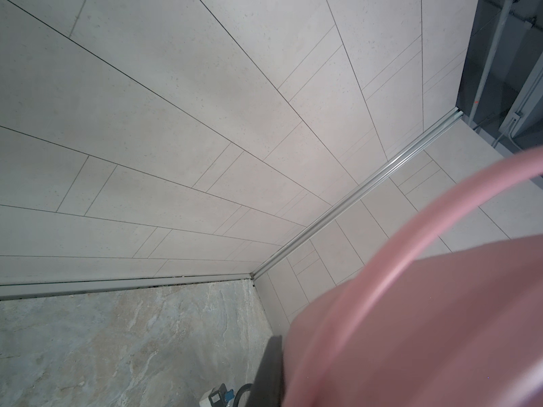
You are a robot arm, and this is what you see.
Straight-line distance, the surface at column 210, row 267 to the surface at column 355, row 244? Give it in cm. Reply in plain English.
distance from the surface at column 210, row 267 to the surface at column 355, row 244 is roughly 53.5 centimetres

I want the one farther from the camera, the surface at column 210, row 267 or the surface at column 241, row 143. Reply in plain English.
Of the surface at column 210, row 267 and the surface at column 241, row 143, the more distant from the viewpoint is the surface at column 210, row 267.

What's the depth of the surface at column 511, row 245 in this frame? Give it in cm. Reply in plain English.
The camera sees the surface at column 511, row 245 at a depth of 6.2 centimetres.

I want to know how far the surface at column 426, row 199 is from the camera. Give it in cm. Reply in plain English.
Measured from the camera, the surface at column 426, row 199 is 72.9 centimetres away.

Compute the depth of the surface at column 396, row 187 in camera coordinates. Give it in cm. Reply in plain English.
The distance from the camera to the surface at column 396, row 187 comes out to 78.5 centimetres.

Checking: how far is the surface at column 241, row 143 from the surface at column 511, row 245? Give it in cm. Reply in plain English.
Taking depth into account, the surface at column 241, row 143 and the surface at column 511, row 245 are 43.1 centimetres apart.

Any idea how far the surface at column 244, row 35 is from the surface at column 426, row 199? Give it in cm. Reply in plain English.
distance from the surface at column 244, row 35 to the surface at column 426, row 199 is roughly 71.4 centimetres

